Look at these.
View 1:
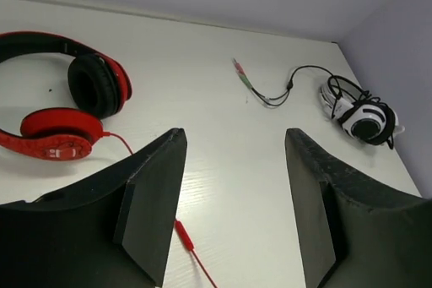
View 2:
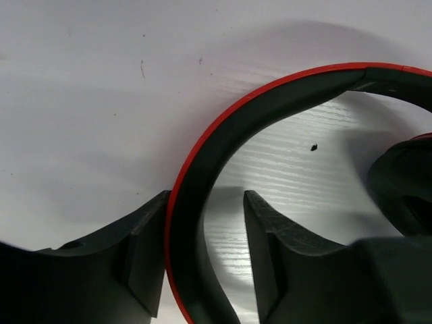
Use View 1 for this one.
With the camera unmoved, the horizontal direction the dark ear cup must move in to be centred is right.
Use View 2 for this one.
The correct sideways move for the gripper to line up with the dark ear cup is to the right.
